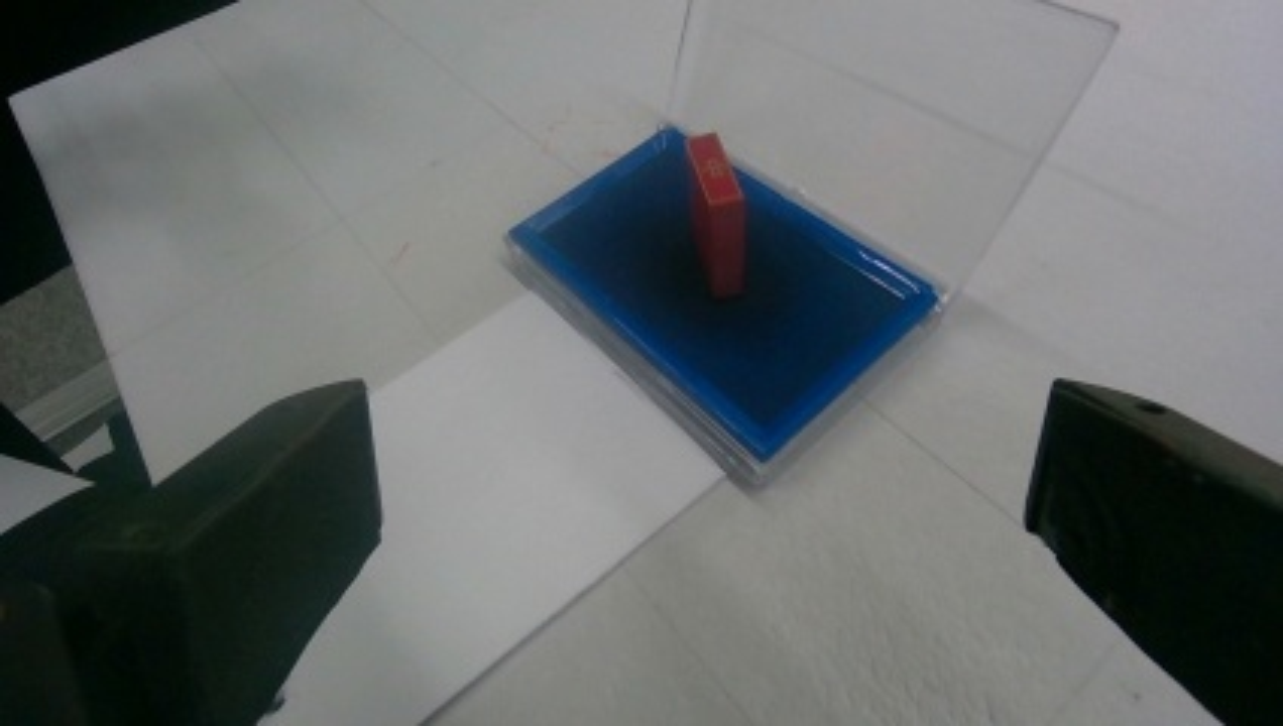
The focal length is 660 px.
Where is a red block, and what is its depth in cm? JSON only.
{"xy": [715, 189], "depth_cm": 18.9}
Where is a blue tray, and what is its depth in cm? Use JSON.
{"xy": [761, 355], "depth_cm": 20.6}
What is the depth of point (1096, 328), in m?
0.214
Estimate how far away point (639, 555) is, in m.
0.191
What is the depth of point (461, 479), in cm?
21.3
